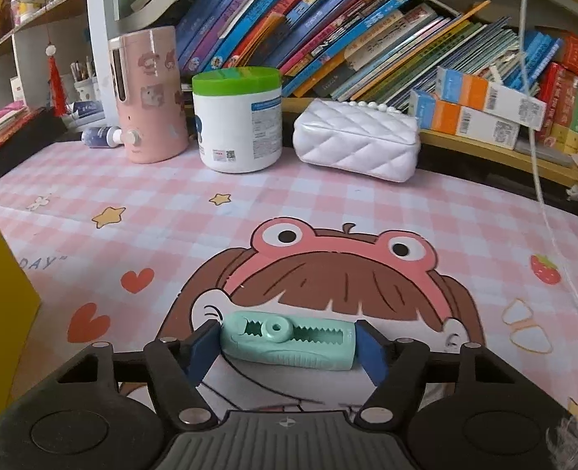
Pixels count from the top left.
Q1. Who's closer to the camera, the surface at column 58, row 126 or the surface at column 523, row 246?
A1. The surface at column 523, row 246.

Q2. Judging by depth only, is the surface at column 241, row 436 nearer to the viewer than the surface at column 128, row 116?
A2. Yes.

Q3. camera to the surface at column 172, row 209 distance pls
In centimeters, please. Roughly is fine.
A3. About 27cm.

